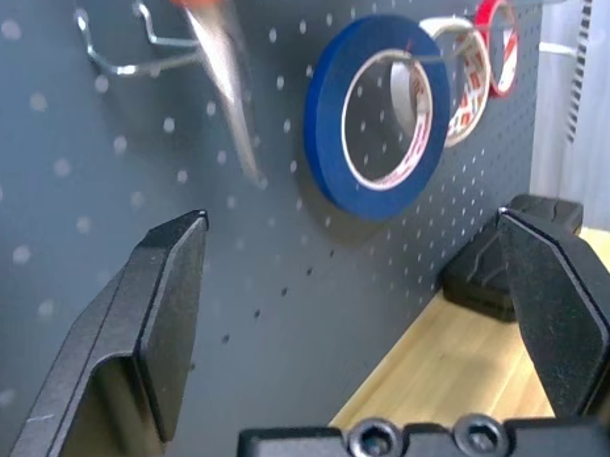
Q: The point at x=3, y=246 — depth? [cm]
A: 19.0cm.
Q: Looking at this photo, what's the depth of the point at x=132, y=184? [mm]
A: 227mm.
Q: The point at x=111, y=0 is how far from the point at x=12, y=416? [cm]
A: 16.6cm.
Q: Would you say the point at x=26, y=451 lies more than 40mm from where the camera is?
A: Yes.
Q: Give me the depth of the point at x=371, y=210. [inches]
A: 13.7in.
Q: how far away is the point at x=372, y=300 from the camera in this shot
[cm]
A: 42.5cm.
